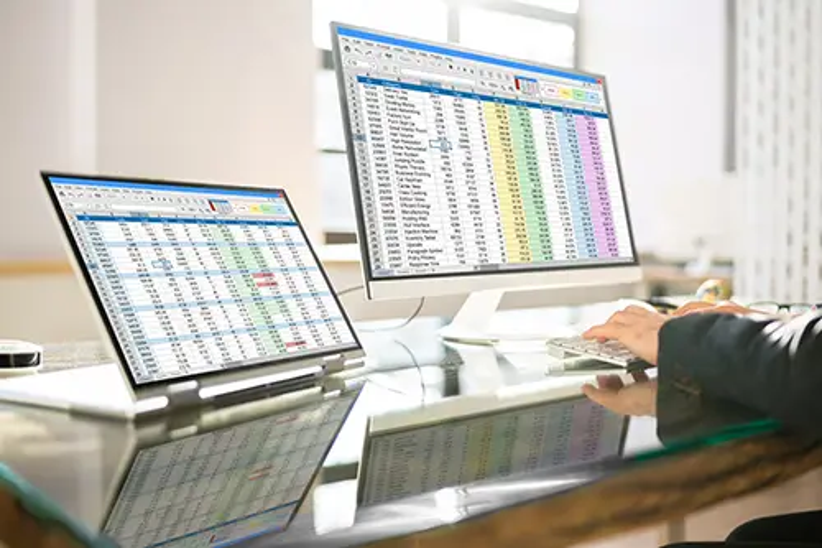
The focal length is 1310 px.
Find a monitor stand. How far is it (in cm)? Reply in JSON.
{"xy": [482, 323], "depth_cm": 239.5}
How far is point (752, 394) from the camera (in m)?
1.681
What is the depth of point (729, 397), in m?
1.722
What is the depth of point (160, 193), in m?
1.821
